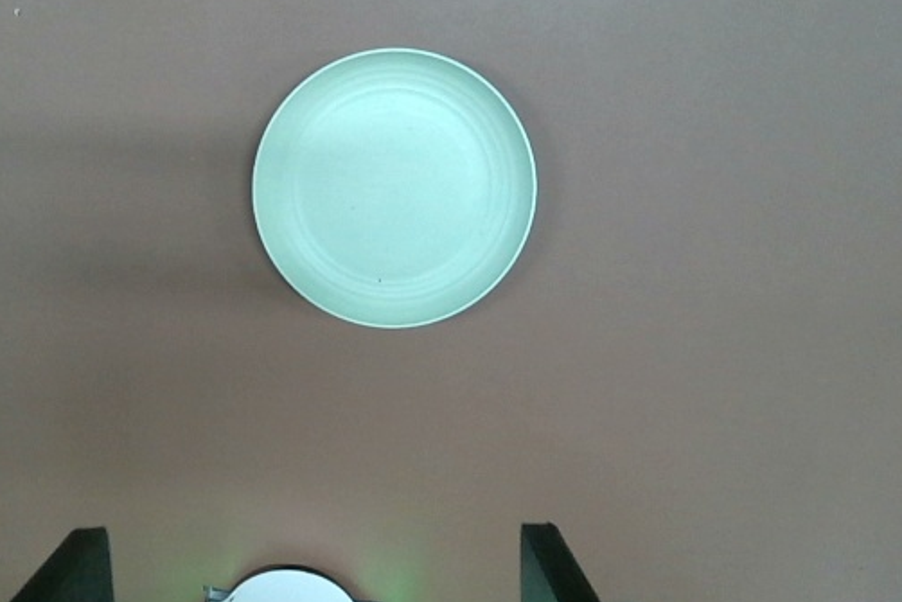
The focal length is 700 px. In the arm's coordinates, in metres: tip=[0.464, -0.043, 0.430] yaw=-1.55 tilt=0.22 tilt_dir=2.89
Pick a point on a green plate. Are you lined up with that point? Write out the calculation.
Green plate: at (396, 178)
Going straight down, the gripper lands at: (375, 188)
Gap right in the image ≈ 0.017 m
Gap up in the image ≈ 0.009 m
Image right, in the arm's axes = (cos(yaw), sin(yaw)) = (cos(-1.55), sin(-1.55)) = (0.021, -1.000)
Image up, in the arm's axes = (-sin(yaw), cos(yaw)) = (1.000, 0.021)
Move = gap right · image right + gap up · image up = 0.017 · (0.021, -1.000) + 0.009 · (1.000, 0.021) = (0.009, -0.017) m
Goal = tip + move = (0.464, -0.043) + (0.009, -0.017) = (0.473, -0.060) m
Length of the move = √(0.009² + (-0.017)²) = 0.019 m
Lined up (within 0.02 m)? 0.019 < 0.02, so yes
